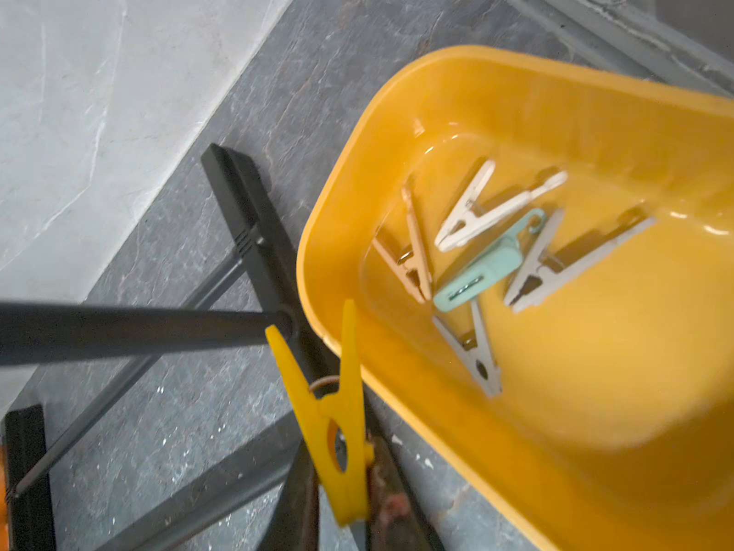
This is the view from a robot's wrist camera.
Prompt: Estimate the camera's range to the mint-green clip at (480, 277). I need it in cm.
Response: Around 18.4 centimetres

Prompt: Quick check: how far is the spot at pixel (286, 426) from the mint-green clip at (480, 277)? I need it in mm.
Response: Around 196 millimetres

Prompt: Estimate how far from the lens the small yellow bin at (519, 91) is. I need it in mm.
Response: Around 162 millimetres

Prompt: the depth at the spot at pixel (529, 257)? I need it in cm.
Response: Around 18.5 centimetres

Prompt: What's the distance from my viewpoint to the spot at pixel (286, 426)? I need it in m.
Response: Around 0.260 metres

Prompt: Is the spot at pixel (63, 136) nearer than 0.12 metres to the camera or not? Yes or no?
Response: No

